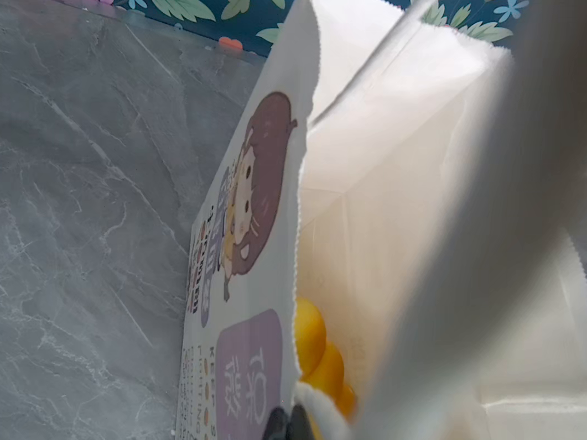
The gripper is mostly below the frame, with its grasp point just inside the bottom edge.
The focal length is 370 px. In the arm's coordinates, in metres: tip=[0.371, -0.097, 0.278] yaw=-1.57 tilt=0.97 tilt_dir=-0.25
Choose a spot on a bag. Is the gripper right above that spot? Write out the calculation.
Bag: pixel (265, 250)
Going straight down, the gripper lands at: (280, 429)
Gap right in the picture: about -0.006 m
Gap up in the picture: about 0.045 m
Picture right, in the arm's axes = (cos(yaw), sin(yaw)) = (cos(-1.57), sin(-1.57)) = (0.001, -1.000)
Picture up, in the arm's axes = (-sin(yaw), cos(yaw)) = (1.000, 0.001)
Move = gap right * picture right + gap up * picture up = -0.006 * (0.001, -1.000) + 0.045 * (1.000, 0.001) = (0.045, 0.006) m
New position = tip + move = (0.371, -0.097) + (0.045, 0.006) = (0.416, -0.091) m
Distance to move = sqrt(0.045^2 + 0.006^2) = 0.045 m
Lined up (within 0.02 m)? 0.045 >= 0.02, so no
